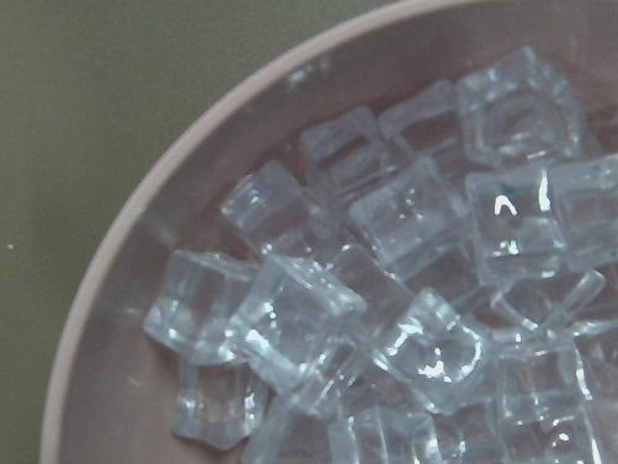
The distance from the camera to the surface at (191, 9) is 21 cm.
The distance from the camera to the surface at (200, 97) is 21 cm.
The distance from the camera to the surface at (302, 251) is 15 cm.
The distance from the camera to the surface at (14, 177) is 21 cm.
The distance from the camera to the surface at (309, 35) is 21 cm.
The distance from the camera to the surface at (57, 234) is 21 cm.
